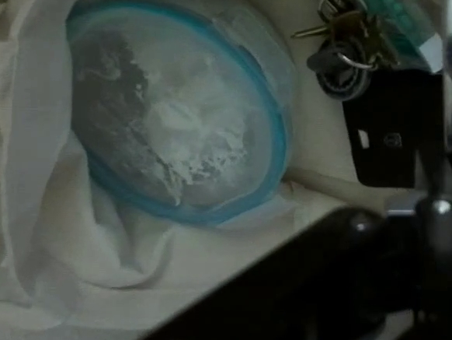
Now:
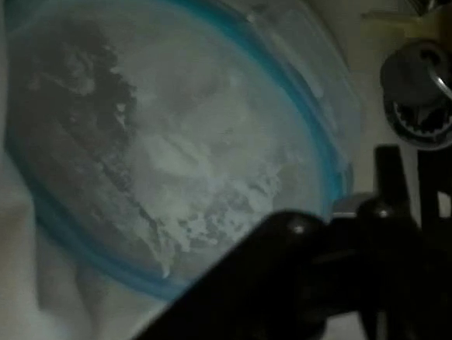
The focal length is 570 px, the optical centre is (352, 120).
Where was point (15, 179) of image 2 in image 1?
[74, 138]
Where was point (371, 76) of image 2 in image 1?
[305, 54]
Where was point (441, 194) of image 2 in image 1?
[361, 131]
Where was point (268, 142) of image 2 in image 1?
[234, 100]
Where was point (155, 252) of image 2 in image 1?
[169, 188]
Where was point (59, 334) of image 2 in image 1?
[110, 241]
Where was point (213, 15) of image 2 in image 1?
[191, 21]
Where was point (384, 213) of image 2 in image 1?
on the gripper
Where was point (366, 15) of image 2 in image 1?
[296, 13]
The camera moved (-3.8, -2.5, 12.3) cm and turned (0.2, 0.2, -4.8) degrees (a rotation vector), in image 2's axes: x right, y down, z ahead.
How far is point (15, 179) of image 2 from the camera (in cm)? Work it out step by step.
Same point in image 1: (74, 138)
Lens distortion: small
Without the rotation = (74, 138) rotated by (-0.2, -0.2, 4.8) degrees = (71, 117)
Disparity in y = 117 − 179 = -62 px
Pixels from centre = 117 − 120 = -3 px
Depth = (focal length × move down − pixels from centre × move ahead) ÷ disparity = (570 × (-2.5) − (-3) × 12.3) ÷ (-62) = (-1425 − (-36.9)) ÷ (-62) = -1388.1 ÷ (-62) = 22.4 cm
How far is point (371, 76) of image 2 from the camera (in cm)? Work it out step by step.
Same point in image 1: (305, 54)
Lens distortion: small
Without the rotation = (305, 54) rotated by (-0.2, -0.2, 4.8) degrees = (309, 52)
Disparity in x = 309 − 371 = -62 px
Pixels from centre = 309 − 352 = -43 px
Depth = (focal length × move right − pixels from centre × move ahead) ÷ disparity = (570 × (-3.8) − (-43) × 12.3) ÷ (-62) = (-2166 − (-528.9)) ÷ (-62) = -1637.1 ÷ (-62) = 26.4 cm
